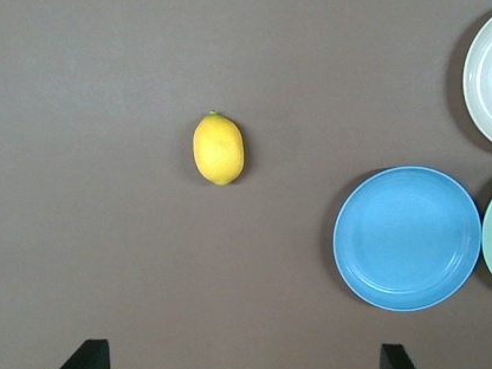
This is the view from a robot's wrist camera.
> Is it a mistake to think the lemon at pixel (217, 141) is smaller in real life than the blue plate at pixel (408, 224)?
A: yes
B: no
B: no
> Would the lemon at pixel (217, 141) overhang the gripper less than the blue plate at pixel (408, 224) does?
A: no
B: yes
B: yes
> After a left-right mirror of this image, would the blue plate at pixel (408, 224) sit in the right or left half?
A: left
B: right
A: left
